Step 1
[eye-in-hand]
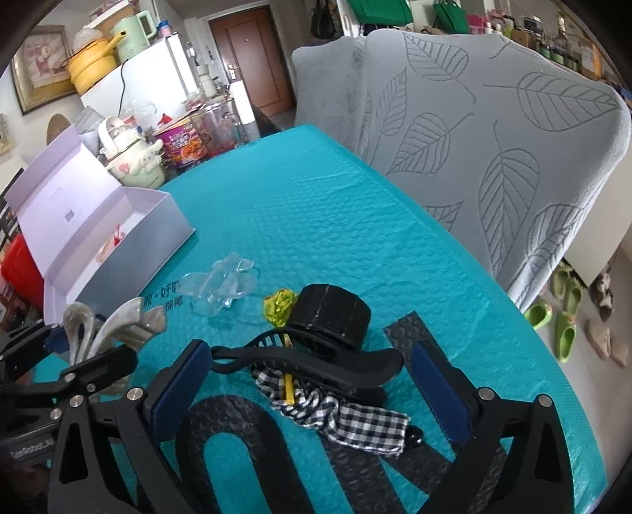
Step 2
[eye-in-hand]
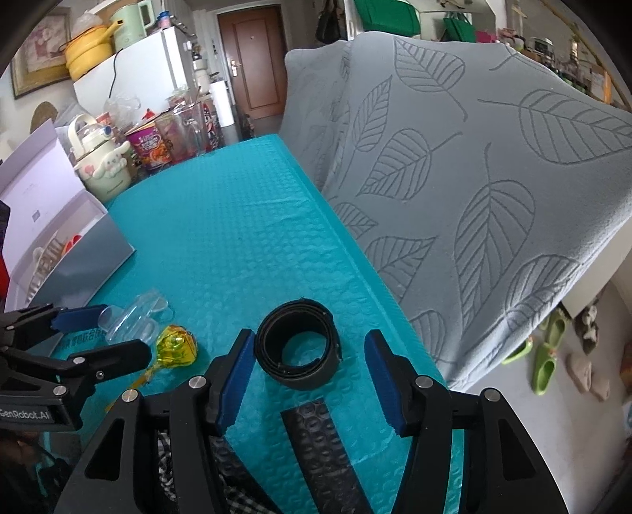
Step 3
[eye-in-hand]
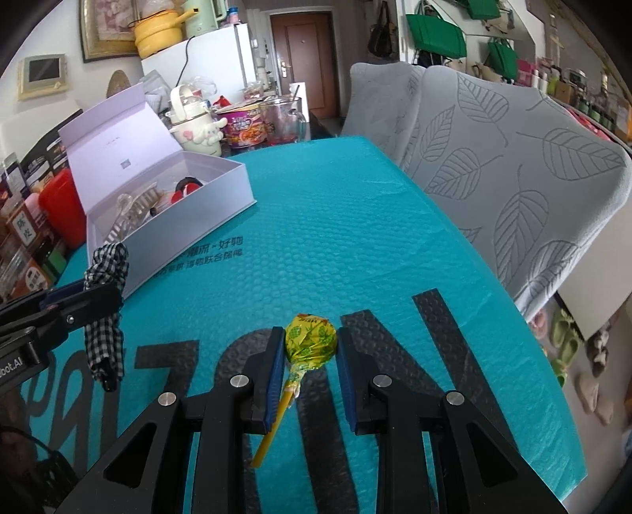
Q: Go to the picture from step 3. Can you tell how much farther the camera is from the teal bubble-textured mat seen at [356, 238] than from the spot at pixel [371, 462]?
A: Something like 0.132 metres.
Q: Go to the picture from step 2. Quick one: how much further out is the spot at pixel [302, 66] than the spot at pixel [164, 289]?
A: My estimate is 0.417 metres.
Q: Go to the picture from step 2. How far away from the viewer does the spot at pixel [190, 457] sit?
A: Roughly 0.043 metres from the viewpoint.
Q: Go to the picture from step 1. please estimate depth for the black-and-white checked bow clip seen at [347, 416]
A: Estimated at 0.097 metres.
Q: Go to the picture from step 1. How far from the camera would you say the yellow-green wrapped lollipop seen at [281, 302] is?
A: The camera is 0.148 metres from the yellow-green wrapped lollipop seen at [281, 302].
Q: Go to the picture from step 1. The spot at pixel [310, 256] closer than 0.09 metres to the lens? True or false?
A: False.
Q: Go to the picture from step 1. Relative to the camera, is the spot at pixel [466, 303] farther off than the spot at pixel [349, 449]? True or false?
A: True.
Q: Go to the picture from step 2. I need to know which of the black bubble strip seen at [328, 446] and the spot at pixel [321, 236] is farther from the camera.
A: The more distant is the spot at pixel [321, 236].
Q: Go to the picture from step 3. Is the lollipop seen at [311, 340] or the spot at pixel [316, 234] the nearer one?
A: The nearer one is the lollipop seen at [311, 340].
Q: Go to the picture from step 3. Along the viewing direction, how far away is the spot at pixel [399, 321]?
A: The spot at pixel [399, 321] sits about 0.172 metres away.
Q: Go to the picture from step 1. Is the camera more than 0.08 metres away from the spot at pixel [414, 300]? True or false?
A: True.
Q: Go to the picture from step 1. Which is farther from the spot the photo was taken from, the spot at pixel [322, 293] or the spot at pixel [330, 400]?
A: The spot at pixel [322, 293], by depth.
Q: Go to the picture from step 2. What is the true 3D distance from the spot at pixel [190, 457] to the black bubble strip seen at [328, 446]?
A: Approximately 0.076 metres.
